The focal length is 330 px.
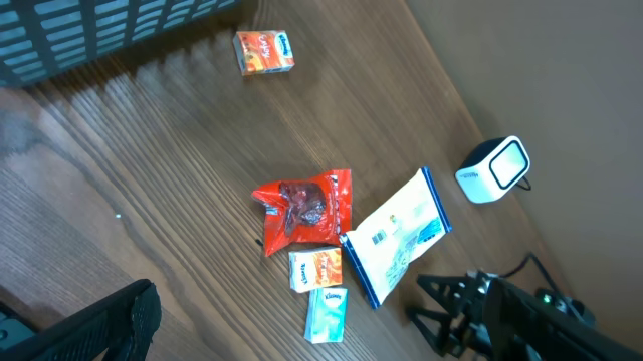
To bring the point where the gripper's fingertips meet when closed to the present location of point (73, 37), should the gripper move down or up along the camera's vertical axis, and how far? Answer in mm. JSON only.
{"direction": "up", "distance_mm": 149}

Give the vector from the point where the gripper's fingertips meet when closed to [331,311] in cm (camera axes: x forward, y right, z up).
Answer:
(35.4, 1.4, -14.6)

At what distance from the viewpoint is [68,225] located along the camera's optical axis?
0.334 metres

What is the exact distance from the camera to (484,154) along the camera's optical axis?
629 mm

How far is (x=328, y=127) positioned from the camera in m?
0.511

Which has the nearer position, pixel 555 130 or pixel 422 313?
pixel 422 313

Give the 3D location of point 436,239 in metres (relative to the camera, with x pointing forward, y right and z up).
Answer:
(0.590, 0.208, -0.105)

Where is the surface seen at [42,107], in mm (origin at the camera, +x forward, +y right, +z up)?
(332, -287, 76)

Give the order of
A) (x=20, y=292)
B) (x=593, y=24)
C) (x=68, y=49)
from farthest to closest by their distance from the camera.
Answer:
(x=593, y=24), (x=20, y=292), (x=68, y=49)

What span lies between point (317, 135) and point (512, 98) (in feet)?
1.390

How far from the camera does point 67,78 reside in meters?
0.344

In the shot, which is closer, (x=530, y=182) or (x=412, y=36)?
(x=412, y=36)

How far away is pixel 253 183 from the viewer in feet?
1.443

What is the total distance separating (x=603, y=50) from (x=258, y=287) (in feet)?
2.087

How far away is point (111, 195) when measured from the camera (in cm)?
35.5

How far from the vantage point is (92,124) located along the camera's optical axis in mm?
352

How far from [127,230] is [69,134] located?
11.7cm

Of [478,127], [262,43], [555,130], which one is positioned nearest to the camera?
[262,43]

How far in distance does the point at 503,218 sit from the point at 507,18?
1.358 feet

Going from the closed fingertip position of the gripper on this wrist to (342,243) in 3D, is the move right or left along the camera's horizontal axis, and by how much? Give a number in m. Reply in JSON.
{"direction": "right", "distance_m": 0.031}

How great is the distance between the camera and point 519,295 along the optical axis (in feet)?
0.259

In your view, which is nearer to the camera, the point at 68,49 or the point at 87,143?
the point at 68,49

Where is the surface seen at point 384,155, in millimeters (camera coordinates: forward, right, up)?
(565, 108, 44)

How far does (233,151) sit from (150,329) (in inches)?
13.92

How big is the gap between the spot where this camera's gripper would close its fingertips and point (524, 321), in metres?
0.052

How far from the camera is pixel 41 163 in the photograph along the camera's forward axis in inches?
12.87

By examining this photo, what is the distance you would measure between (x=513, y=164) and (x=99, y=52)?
67.7 centimetres
